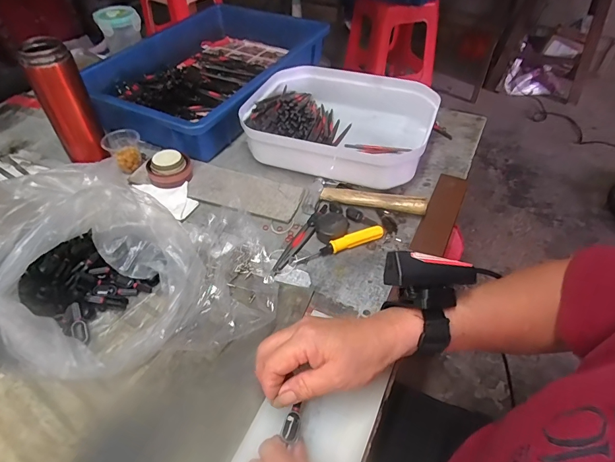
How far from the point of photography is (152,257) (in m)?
0.424

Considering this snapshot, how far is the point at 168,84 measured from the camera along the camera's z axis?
64.1 cm

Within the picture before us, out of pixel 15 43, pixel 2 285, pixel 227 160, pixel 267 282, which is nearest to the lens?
pixel 2 285

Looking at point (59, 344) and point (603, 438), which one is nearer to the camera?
point (603, 438)

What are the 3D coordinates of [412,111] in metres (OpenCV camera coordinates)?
(0.171, -0.195, 0.627)

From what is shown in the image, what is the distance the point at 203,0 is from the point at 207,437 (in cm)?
228.1

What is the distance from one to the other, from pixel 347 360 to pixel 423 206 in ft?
0.855

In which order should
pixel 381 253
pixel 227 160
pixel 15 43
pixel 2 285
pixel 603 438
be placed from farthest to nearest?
pixel 15 43 > pixel 227 160 > pixel 381 253 > pixel 2 285 > pixel 603 438

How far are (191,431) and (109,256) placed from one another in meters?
0.207

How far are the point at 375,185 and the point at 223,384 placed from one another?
0.311 meters

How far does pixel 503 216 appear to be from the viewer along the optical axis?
1406 mm

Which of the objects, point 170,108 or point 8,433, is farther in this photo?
point 170,108

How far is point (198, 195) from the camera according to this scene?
531 mm

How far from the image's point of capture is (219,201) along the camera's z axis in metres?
0.520

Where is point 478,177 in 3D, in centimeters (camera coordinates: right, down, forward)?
(70.3, -22.2, 157.9)

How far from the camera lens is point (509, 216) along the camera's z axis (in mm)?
1402

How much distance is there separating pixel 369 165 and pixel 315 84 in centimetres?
25.3

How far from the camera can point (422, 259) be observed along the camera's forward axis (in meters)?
0.314

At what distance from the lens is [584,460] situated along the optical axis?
0.653 feet

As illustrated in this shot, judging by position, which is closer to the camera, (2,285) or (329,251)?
(2,285)

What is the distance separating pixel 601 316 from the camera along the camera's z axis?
25.7 centimetres

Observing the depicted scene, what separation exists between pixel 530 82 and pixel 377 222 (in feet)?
6.502

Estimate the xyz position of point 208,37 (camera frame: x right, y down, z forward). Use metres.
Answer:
(-0.227, -0.441, 0.877)
